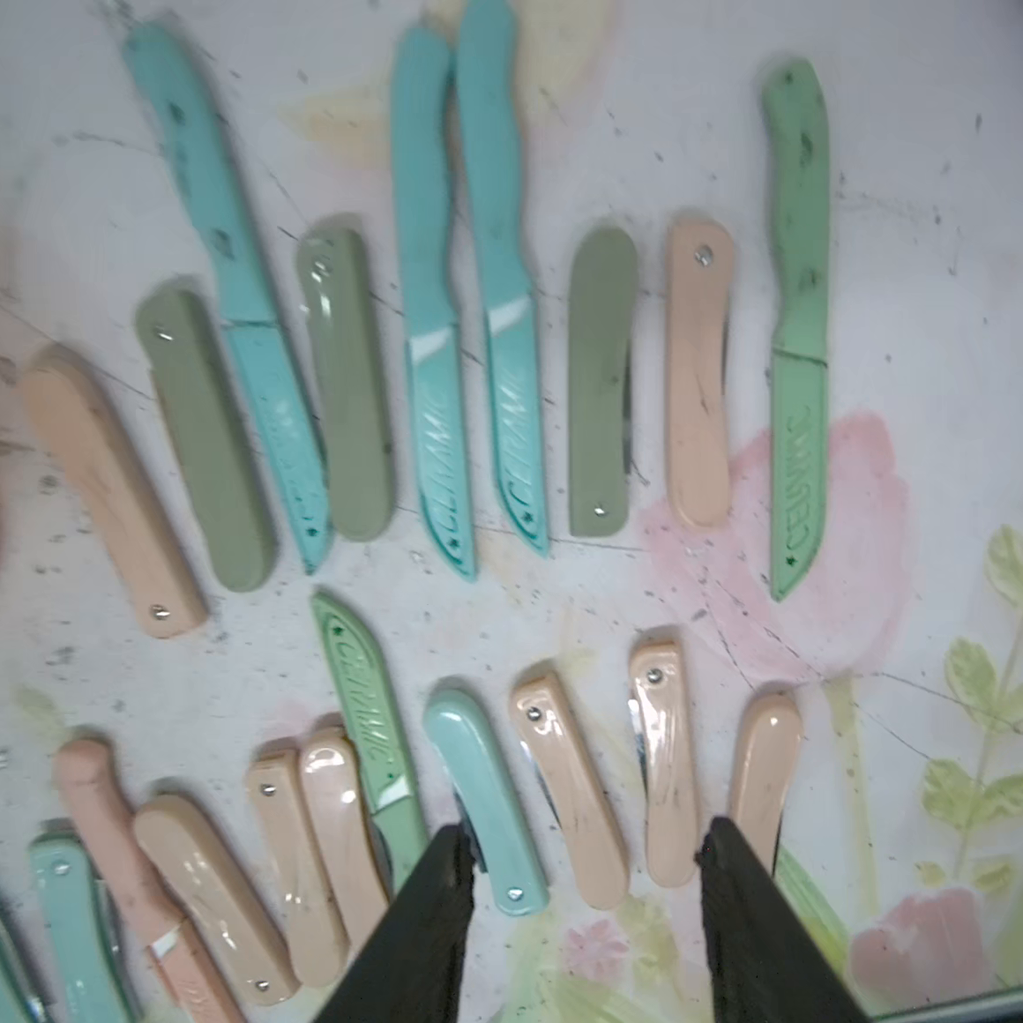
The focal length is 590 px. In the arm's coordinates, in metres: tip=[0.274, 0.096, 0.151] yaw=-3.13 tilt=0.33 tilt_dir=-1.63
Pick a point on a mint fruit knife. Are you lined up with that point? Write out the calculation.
Mint fruit knife: pixel (795, 115)
Spot straight below the gripper: (573, 606)
Gap right in the picture ≈ 0.071 m
Gap up in the picture ≈ 0.159 m
Picture right, in the arm's axes = (cos(yaw), sin(yaw)) = (cos(-3.13), sin(-3.13)) = (-1.000, -0.012)
Picture up, in the arm's axes = (-sin(yaw), cos(yaw)) = (0.012, -1.000)
Move = gap right × picture right + gap up × picture up = 0.071 × (-1.000, -0.012) + 0.159 × (0.012, -1.000) = (-0.069, -0.160) m
Goal = tip + move = (0.274, 0.096) + (-0.069, -0.160) = (0.205, -0.064) m
Distance to move = √((-0.069)² + (-0.160)²) = 0.174 m
Lined up (within 0.02 m)? 0.174 ≥ 0.02, so no
